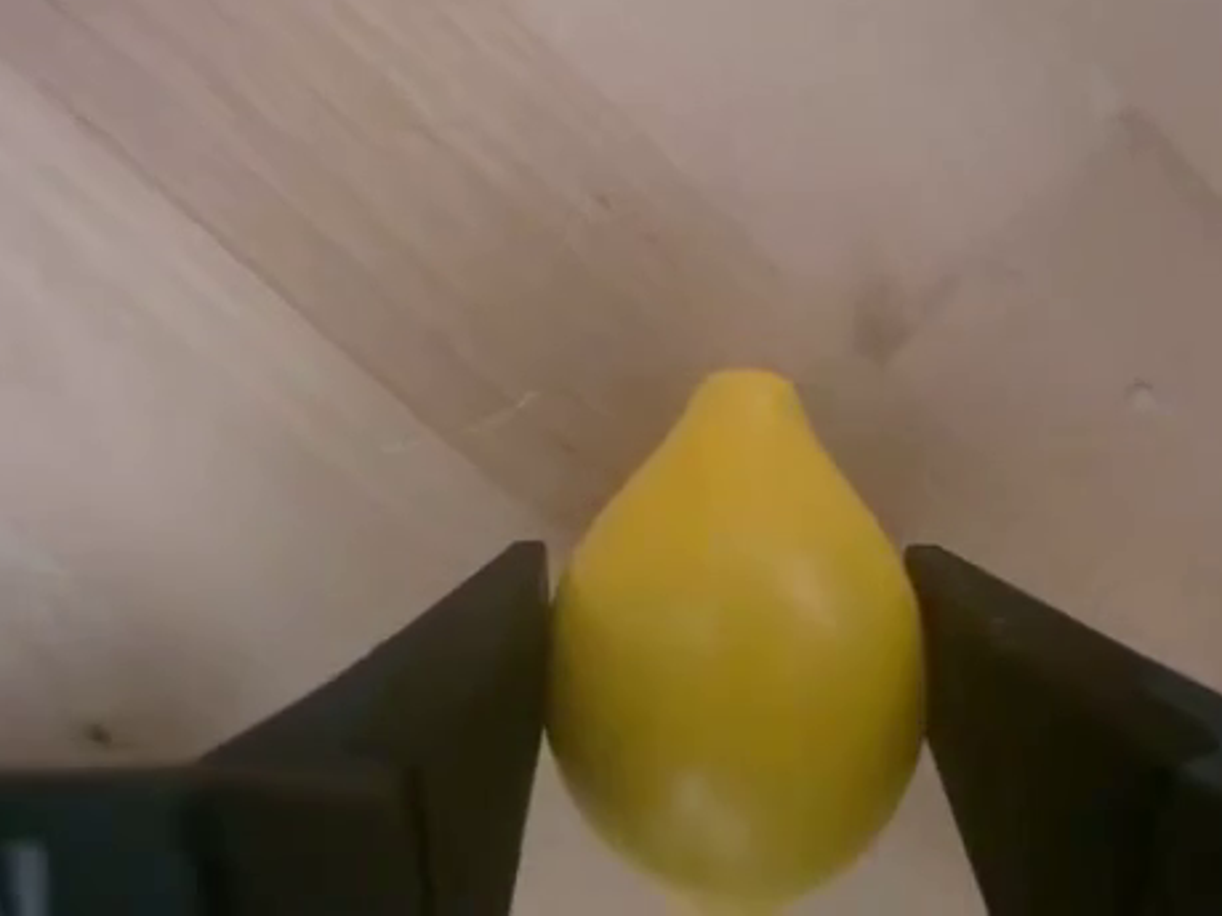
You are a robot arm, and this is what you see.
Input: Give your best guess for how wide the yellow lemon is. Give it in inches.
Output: Roughly 1.7 inches.
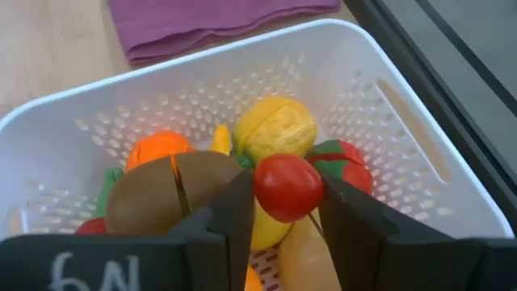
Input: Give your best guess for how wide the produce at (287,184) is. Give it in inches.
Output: Roughly 1.0 inches.
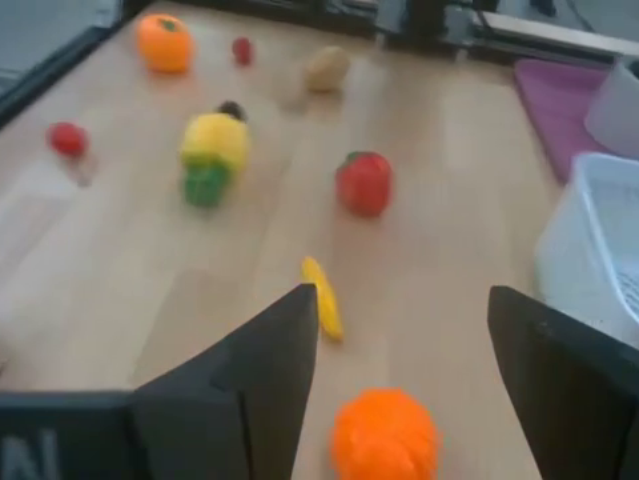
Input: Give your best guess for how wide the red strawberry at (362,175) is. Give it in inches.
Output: Roughly 1.6 inches.
